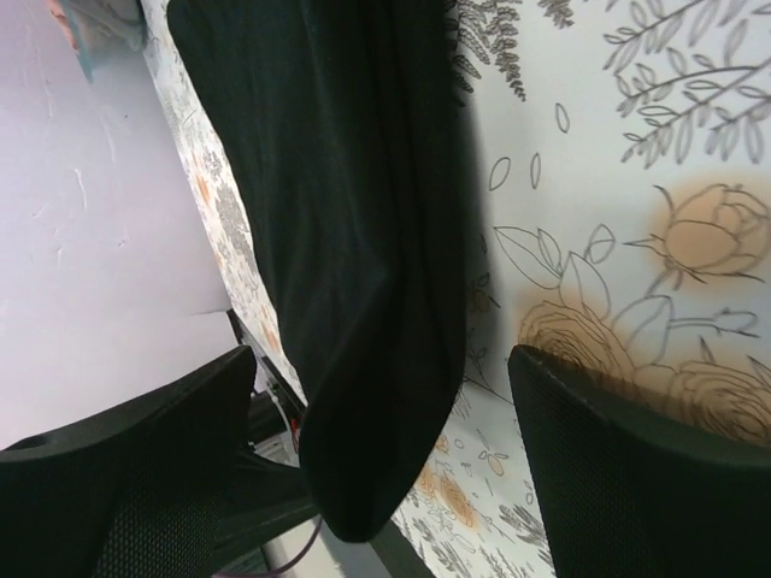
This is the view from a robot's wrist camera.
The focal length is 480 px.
the black cloth at (339, 63) less than 4 cm from the end effector fingertips
[a] Yes [b] No
b
